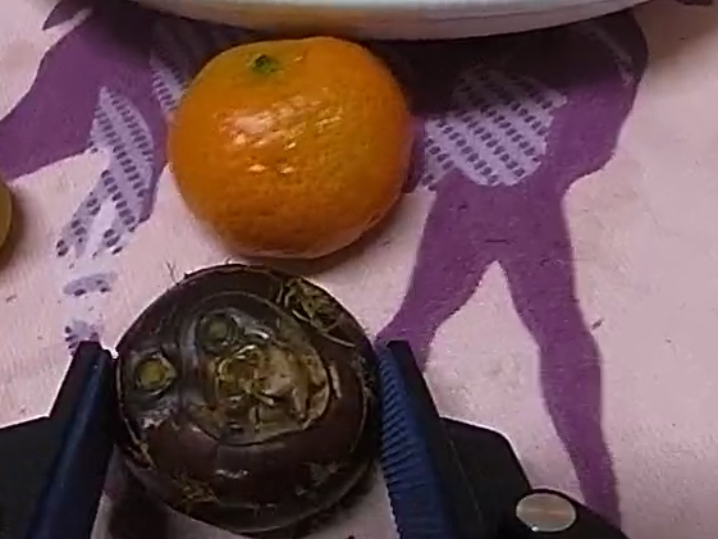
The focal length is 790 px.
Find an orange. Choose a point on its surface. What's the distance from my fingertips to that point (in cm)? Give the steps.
Where the fingertips would meet: at (253, 382), depth ≈ 12.9 cm
Orange: at (288, 138), depth ≈ 12.8 cm
Ahead = object depth - fingertip depth = 12.8 - 12.9 = -0.1 cm
Right of the fingertips ≈ 0.6 cm
Down from the fingertips ≈ -4.1 cm
Distance = √(ahead² + right² + down²) = √((-0.1)² + 0.6² + (-4.1)²) = 4.1 cm
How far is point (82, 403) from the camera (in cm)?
10.1
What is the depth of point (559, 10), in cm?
13.3
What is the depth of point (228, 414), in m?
0.109
